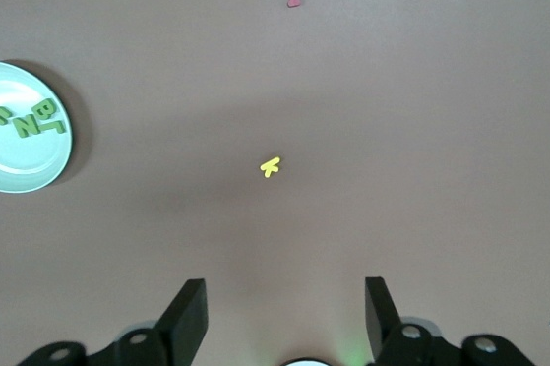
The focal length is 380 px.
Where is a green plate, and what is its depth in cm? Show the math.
Position in the image: (28, 171)
Opposite edges: (33, 76), (33, 190)
Span in pixels = 190 - 76 = 114 px
True span ≈ 16.3 cm
Depth = focal length × true span / span in pixels = 380 × 16.3 / 114 = 54.3 cm
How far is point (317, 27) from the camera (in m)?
0.519
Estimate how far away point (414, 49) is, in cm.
52.4
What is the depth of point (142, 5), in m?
0.515
